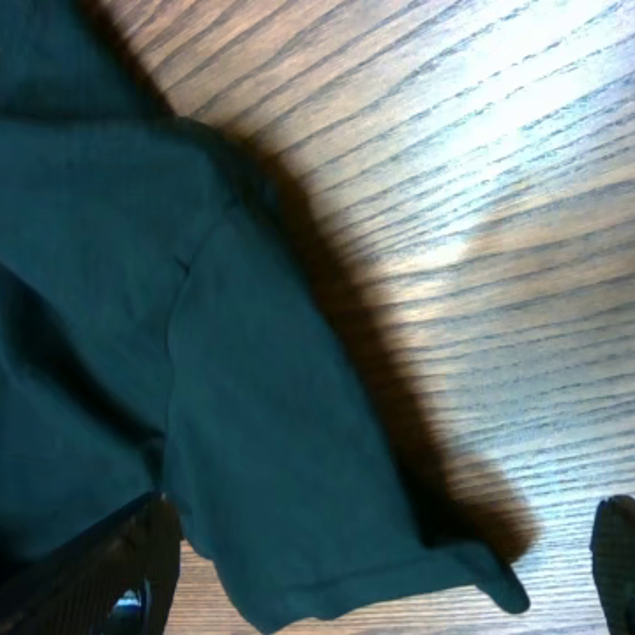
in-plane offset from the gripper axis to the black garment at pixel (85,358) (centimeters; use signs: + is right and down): -13, 5
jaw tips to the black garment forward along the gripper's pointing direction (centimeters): 14
